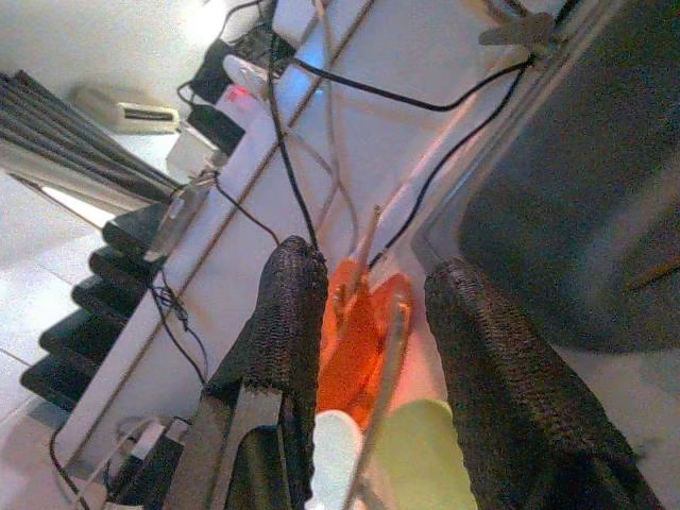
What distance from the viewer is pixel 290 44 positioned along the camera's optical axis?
487 mm

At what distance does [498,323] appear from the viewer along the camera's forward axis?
0.243 feet

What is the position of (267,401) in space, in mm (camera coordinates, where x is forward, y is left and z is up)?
(62, 11, -21)

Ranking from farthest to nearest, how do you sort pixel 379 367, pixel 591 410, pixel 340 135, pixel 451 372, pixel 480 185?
pixel 340 135
pixel 480 185
pixel 379 367
pixel 451 372
pixel 591 410

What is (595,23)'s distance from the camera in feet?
1.38

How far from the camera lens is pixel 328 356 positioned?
323mm

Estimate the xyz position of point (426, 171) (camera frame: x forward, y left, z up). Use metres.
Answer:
(0.539, -0.101, 0.108)

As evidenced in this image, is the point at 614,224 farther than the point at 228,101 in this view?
No

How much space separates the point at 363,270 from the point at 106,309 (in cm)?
49.2

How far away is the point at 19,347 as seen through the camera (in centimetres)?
78.0

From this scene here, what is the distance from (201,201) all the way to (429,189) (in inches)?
11.23

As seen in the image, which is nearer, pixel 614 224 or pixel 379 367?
pixel 379 367

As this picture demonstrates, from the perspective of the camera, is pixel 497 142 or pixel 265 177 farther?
pixel 265 177

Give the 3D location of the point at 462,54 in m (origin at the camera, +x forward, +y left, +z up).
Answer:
(0.501, -0.137, 0.239)

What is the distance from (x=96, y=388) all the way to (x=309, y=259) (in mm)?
672

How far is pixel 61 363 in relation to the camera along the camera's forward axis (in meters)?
0.68

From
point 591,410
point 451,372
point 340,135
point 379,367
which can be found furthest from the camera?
point 340,135

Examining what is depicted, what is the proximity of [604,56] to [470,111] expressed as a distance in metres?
0.14

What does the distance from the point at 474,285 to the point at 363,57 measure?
18.95 inches

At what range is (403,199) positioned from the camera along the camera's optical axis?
21.65 inches

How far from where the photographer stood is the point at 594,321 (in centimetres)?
40.8

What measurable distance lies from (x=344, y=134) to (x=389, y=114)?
59 mm

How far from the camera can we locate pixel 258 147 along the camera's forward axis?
52.0 cm
